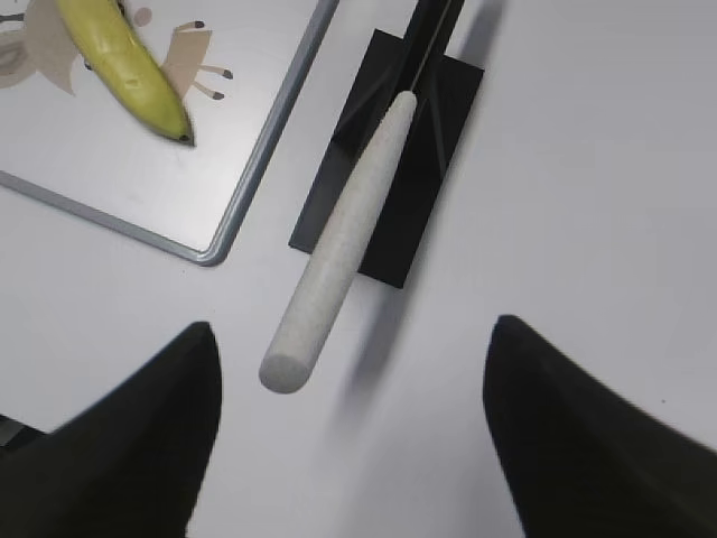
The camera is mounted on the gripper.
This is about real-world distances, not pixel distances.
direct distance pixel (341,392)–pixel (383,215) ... 115 mm
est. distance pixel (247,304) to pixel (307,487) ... 117 mm
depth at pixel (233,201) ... 349 mm
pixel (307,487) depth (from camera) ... 336 mm
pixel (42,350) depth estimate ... 340 mm
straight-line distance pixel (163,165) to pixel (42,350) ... 135 mm
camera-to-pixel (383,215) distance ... 352 mm
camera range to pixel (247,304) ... 348 mm
